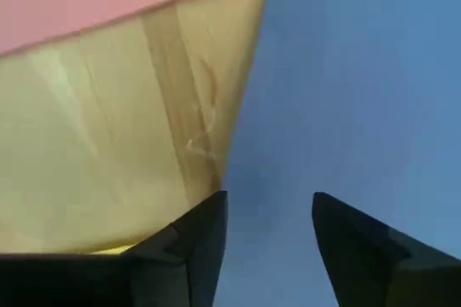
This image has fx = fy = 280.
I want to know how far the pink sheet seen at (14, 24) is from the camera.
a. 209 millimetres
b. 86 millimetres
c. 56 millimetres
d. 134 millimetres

b

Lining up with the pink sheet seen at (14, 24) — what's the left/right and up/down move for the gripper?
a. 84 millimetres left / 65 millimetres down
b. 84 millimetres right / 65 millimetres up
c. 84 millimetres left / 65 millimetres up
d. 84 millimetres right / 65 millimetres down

c

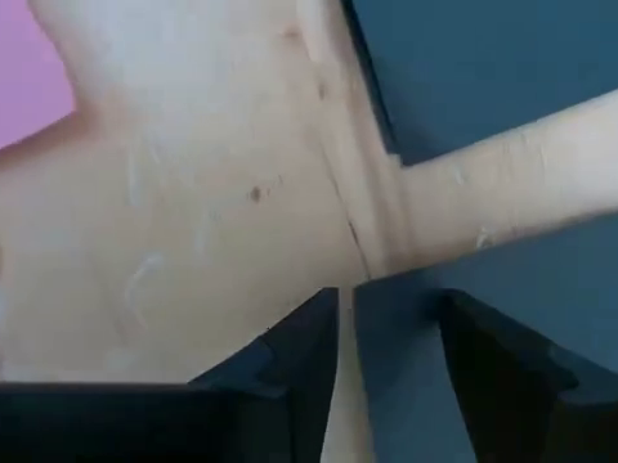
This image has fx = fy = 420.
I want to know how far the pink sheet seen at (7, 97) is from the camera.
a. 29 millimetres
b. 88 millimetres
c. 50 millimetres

b

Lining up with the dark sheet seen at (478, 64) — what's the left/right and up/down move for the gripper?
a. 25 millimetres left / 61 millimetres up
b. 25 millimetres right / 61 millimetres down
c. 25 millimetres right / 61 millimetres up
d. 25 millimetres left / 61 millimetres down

c

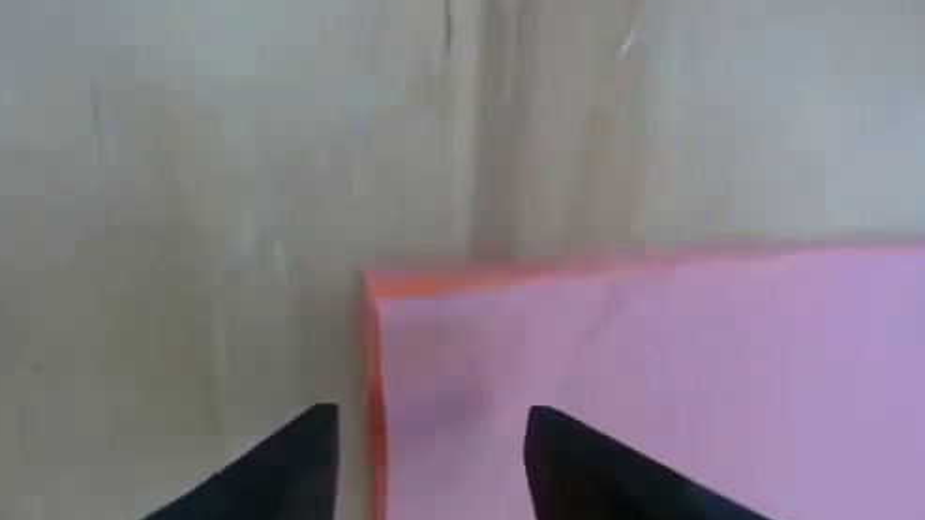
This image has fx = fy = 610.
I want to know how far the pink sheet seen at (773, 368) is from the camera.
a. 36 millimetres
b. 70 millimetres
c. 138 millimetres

c

